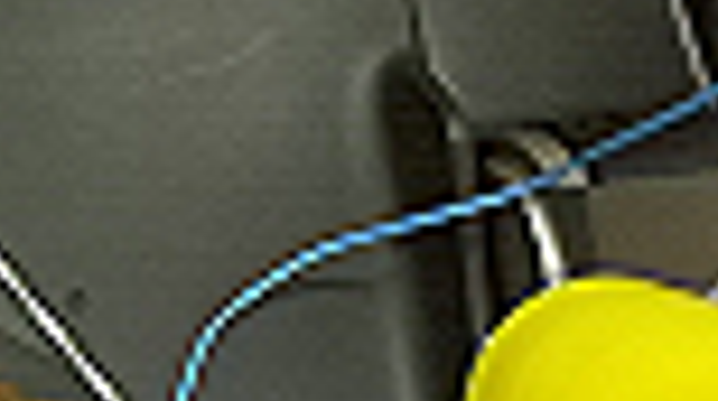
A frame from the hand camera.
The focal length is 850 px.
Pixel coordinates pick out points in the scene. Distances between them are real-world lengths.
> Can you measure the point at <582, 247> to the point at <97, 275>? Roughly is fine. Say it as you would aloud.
twenty-one centimetres
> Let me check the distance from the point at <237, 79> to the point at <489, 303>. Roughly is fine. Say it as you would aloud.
sixteen centimetres
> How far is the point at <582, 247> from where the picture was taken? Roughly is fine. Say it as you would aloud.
thirty-three centimetres
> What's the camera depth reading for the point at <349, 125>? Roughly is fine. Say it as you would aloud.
forty-one centimetres
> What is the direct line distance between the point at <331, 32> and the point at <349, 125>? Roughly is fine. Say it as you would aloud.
five centimetres
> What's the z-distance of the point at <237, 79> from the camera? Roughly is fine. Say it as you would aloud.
forty-one centimetres
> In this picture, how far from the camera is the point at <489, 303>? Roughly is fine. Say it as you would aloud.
thirty-seven centimetres
